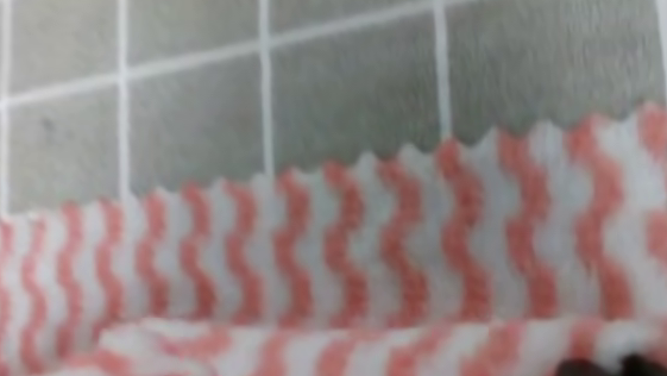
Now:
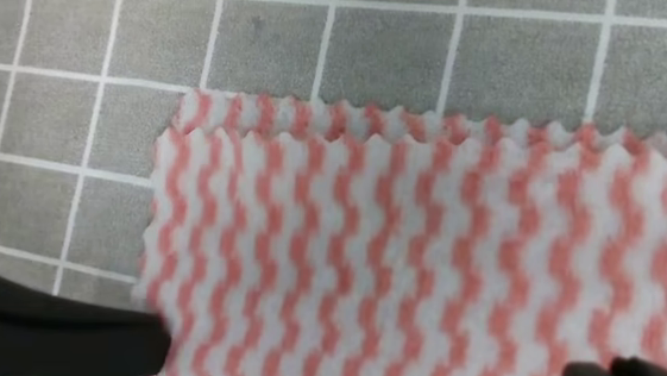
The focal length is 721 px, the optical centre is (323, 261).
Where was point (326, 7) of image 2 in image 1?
[115, 84]
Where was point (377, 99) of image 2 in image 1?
[196, 175]
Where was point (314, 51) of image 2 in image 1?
[114, 139]
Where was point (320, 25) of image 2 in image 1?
[113, 107]
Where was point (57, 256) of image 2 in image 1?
out of view
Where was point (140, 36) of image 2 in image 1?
out of view
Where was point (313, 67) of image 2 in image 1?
[116, 158]
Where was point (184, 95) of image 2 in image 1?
out of view
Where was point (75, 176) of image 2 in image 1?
out of view
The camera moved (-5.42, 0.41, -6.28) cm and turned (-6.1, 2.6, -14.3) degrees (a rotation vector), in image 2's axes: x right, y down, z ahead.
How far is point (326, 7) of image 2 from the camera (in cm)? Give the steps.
Match in image 1: (115, 84)
Lens distortion: small
Without the rotation = (115, 84) rotated by (6.1, -2.6, 14.3) degrees = (134, -55)
Disparity in x = 134 - 326 = -192 px
Pixels from centre = 134 - 323 = -189 px
Depth = (focal length · move right - pixels from centre · move ahead) / disparity = (721 · (-5.42) - (-189) · (-6.28)) / (-192) = (-3907.82 - 1186.92) / (-192) = -5094.74 / (-192) = 26.5 cm
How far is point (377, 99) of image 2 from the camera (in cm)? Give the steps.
Match in image 1: (196, 175)
Lens distortion: small
Without the rotation = (196, 175) rotated by (6.1, -2.6, 14.3) degrees = (195, 62)
Disparity in x = 195 - 377 = -182 px
Pixels from centre = 195 - 323 = -128 px
Depth = (focal length · move right - pixels from centre · move ahead) / disparity = (721 · (-5.42) - (-128) · (-6.28)) / (-182) = (-3907.82 - 803.84) / (-182) = -4711.66 / (-182) = 25.9 cm
